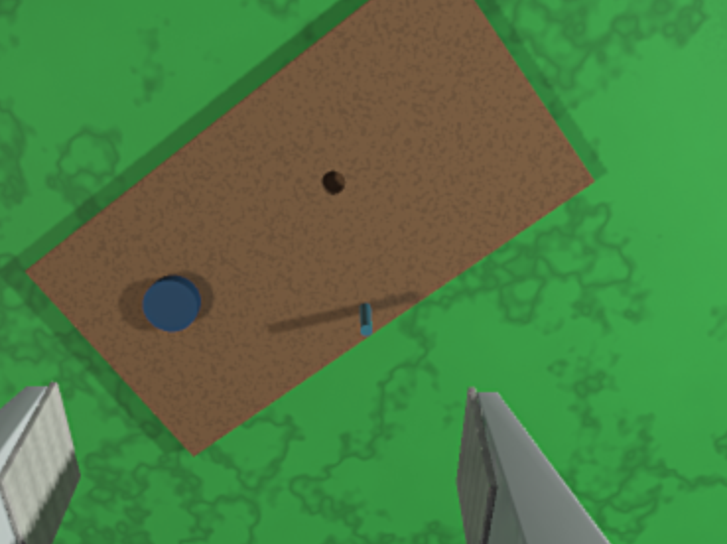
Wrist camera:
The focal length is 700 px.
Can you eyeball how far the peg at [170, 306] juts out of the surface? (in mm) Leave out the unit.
7
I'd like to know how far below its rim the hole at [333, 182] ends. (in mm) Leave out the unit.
7
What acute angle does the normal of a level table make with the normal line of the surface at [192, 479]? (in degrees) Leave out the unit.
0
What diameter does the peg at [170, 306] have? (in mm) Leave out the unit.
22
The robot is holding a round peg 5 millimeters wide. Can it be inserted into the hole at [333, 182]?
Yes.
